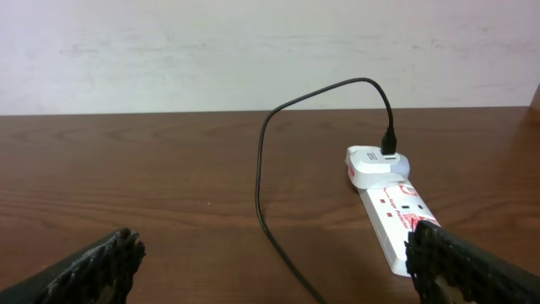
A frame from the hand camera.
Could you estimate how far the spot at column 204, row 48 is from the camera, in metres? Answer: 0.551
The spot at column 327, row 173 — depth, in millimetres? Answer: 400
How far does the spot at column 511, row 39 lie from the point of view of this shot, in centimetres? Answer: 52.9
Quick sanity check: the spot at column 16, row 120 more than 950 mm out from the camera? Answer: No.
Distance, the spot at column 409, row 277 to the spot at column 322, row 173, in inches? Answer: 7.0
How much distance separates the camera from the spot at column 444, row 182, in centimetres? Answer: 36.9
